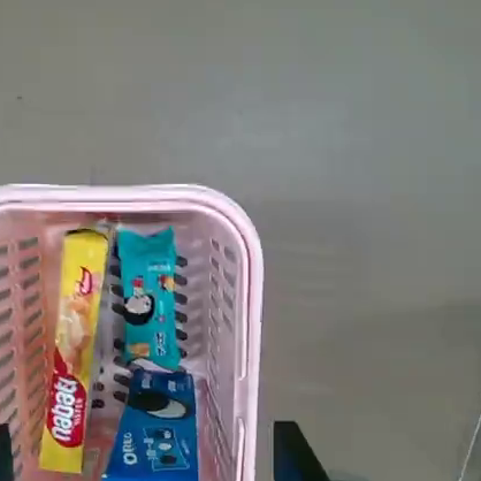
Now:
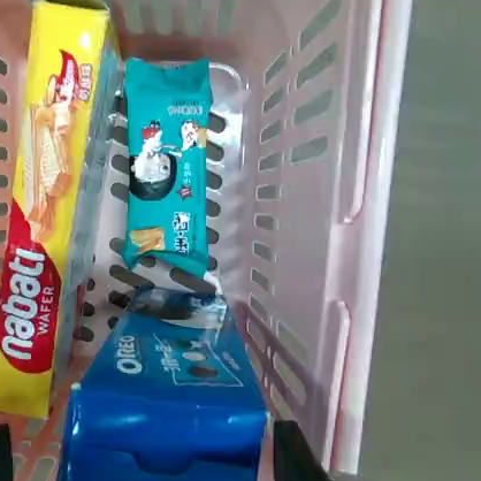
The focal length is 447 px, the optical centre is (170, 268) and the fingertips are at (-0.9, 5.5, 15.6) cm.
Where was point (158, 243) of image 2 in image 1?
[145, 352]
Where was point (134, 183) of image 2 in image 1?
[127, 314]
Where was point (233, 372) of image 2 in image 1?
[185, 456]
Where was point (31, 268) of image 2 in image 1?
[69, 389]
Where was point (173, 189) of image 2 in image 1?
[153, 316]
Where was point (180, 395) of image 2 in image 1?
[156, 479]
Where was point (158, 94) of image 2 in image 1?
[140, 256]
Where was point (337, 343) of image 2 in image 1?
[239, 440]
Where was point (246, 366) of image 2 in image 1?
[193, 449]
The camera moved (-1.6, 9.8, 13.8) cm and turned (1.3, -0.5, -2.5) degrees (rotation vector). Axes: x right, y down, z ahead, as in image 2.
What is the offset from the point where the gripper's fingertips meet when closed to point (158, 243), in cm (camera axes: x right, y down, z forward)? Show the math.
Same point in image 1: (145, 352)
Lens distortion: small
With the camera's turn undone = (145, 352) rotated by (-1.3, 0.5, 2.5) degrees = (145, 361)
Disparity in y = 361 - 243 = 118 px
Pixels from centre = 361 - 268 = 93 px
Depth = (focal length * move down - pixels from centre * move ahead) / disparity = (447 * 9.8 - 93 * 13.8) / 118 = (4380.6 - 1283.4) / 118 = 3097.2 / 118 = 26.2 cm
Right of the camera = (x - centre x) * depth / focal length = (158 - 170) * 26.2 / 447 = -0.7 cm
Down from the camera = (y - centre y) * depth / focal length = (243 - 268) * 26.2 / 447 = -1.5 cm
From the fingertips = (right, down, depth) - fingertips = (-0.7, -1.5, 26.2) - (-0.9, 5.5, 15.6) = (0.2, -7.0, 10.6) cm
Between the fingers? no
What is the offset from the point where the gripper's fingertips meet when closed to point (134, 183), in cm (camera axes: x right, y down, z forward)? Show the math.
Same point in image 1: (127, 314)
Lens distortion: small
With the camera's turn undone = (127, 314) rotated by (-1.3, 0.5, 2.5) degrees = (129, 322)
Disparity in y = 322 - 183 = 139 px
Pixels from centre = 322 - 268 = 54 px
Depth = (focal length * move down - pixels from centre * move ahead) / disparity = (447 * 9.8 - 54 * 13.8) / 139 = (4380.6 - 745.2) / 139 = 3635.4 / 139 = 26.2 cm
Right of the camera = (x - centre x) * depth / focal length = (134 - 170) * 26.2 / 447 = -2.1 cm
Down from the camera = (y - centre y) * depth / focal length = (183 - 268) * 26.2 / 447 = -5.0 cm
From the fingertips = (right, down, depth) - fingertips = (-2.1, -5.0, 26.2) - (-0.9, 5.5, 15.6) = (-1.2, -10.5, 10.6) cm
Between the fingers? no
